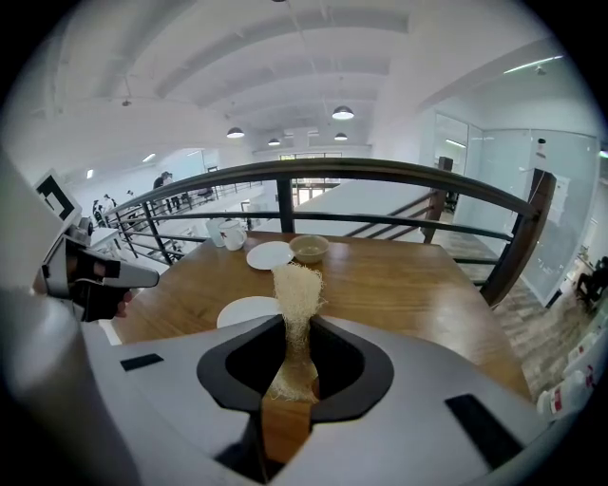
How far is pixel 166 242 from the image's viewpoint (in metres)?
2.902

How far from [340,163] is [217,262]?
1.801 feet

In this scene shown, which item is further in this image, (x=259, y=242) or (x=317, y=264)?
(x=259, y=242)

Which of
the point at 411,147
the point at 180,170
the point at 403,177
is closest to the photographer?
the point at 403,177

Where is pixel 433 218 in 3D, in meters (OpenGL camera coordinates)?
(1.876, 0.391, -1.625)

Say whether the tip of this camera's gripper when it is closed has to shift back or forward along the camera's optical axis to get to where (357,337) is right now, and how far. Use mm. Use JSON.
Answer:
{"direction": "back", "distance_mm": 38}

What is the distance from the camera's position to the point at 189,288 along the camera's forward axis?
0.338 meters

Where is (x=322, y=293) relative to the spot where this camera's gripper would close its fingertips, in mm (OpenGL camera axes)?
(54, -56, -214)

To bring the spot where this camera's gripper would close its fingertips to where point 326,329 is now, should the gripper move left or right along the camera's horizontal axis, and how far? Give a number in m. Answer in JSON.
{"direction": "right", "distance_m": 0.022}

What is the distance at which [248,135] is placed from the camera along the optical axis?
3.935 metres

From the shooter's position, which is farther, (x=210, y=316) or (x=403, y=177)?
(x=403, y=177)

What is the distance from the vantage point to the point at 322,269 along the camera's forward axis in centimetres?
39.6

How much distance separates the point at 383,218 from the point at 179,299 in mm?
766

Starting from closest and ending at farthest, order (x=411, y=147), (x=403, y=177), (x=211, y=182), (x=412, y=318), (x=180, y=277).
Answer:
(x=412, y=318) < (x=180, y=277) < (x=403, y=177) < (x=211, y=182) < (x=411, y=147)

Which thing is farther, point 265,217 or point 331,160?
point 265,217

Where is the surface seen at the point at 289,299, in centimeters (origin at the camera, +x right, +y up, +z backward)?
(-0.9, -3.9, -10.2)

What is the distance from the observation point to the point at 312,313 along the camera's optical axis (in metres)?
0.099

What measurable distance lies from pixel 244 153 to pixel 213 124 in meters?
1.433

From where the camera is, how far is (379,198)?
1.753 meters

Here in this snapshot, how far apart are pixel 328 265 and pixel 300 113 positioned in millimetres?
5148

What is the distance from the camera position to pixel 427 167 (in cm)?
40.5

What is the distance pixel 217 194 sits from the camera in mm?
3981

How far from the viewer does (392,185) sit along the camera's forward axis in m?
1.663

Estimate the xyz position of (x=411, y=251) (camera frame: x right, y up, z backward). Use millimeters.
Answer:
(390, -17, -442)

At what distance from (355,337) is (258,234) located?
578 mm

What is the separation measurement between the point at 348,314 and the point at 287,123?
5573 millimetres

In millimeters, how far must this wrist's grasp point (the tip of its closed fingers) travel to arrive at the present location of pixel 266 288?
254
